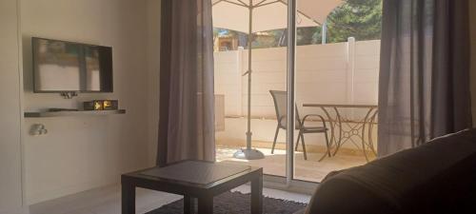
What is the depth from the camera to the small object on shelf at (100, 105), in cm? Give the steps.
Opposite edges: (82, 105), (118, 104)
Real size across the view: about 30.0 cm
Size in pixels = sqrt((118 - 82)^2 + (105 - 104)^2) = 36 px
Focal length: about 380 px
Distance = focal length * real size / size in pixels = 380 * 30.0 / 36 = 316.7 cm
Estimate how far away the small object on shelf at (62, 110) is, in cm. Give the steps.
Opposite edges: (47, 110), (77, 109)
Real size across the view: about 24.0 cm
Size in pixels = sqrt((77 - 47)^2 + (110 - 109)^2) = 30 px
Distance = focal length * real size / size in pixels = 380 * 24.0 / 30 = 304.0 cm
